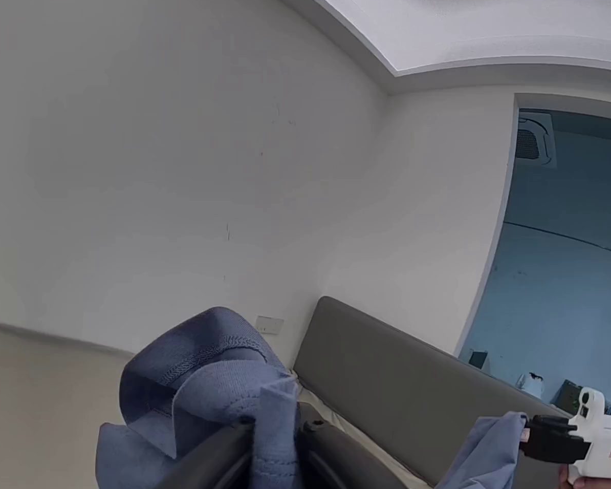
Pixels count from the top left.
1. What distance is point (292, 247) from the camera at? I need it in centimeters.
About 147.7 centimeters from the camera.
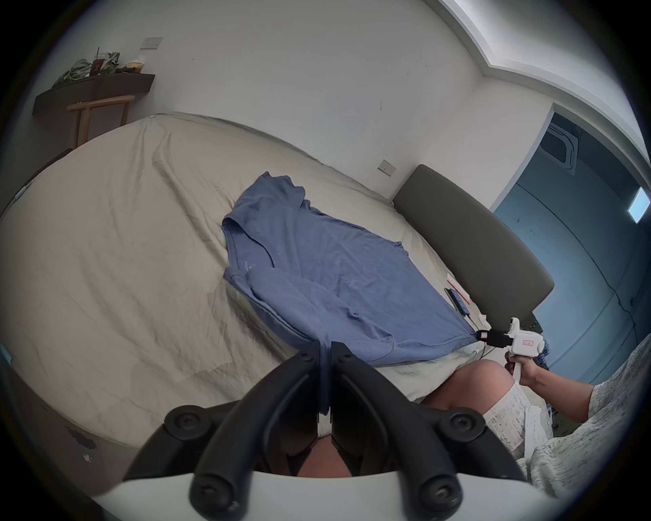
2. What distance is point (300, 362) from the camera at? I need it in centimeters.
About 8.5 centimeters from the camera.
